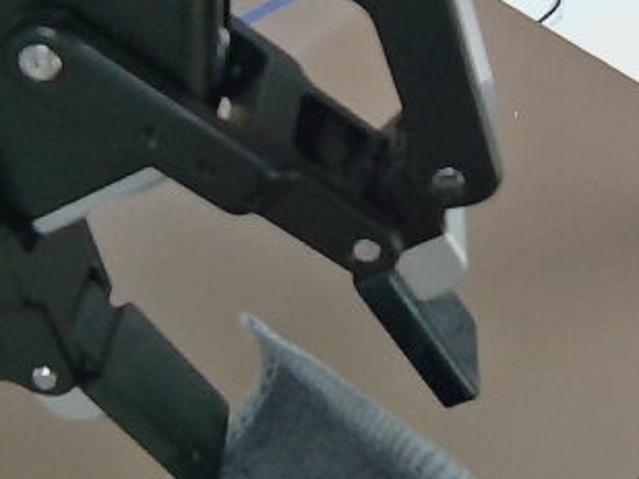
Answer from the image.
The range from the camera to point (540,261) is 563 millimeters.
The distance between the camera and point (269,236) comes out to 561 millimeters.
The camera sees point (5,275) at a depth of 172 millimeters.
